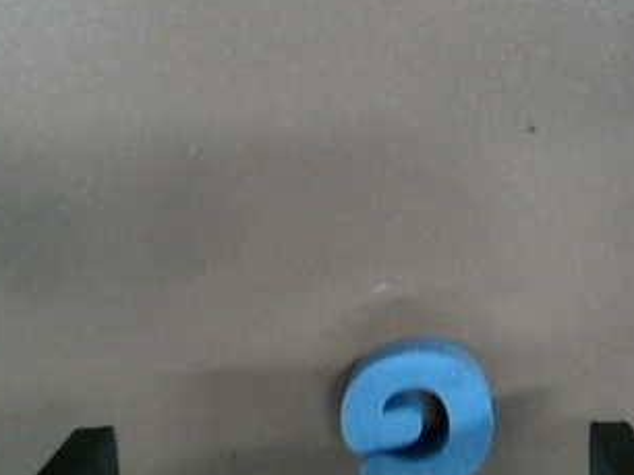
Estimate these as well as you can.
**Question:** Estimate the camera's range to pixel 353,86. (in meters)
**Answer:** It's 0.16 meters away.

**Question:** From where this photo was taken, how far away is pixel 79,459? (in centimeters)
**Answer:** Pixel 79,459 sits about 14 centimeters away.

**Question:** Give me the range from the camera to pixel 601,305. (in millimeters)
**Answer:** Somewhere near 167 millimeters.

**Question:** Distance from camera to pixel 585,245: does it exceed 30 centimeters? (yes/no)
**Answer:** no

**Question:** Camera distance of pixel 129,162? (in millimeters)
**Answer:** It's about 170 millimeters away.

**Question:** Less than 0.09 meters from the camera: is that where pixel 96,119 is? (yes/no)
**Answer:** no

